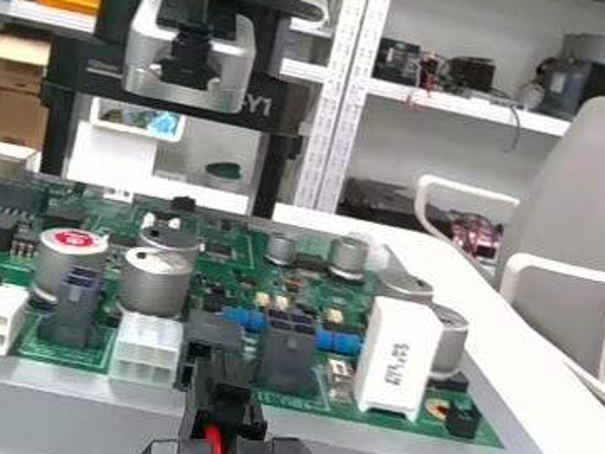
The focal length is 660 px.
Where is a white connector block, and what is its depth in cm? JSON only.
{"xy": [143, 350], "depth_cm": 14.8}
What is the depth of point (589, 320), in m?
1.098
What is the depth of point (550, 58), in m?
2.832
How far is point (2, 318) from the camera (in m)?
0.148
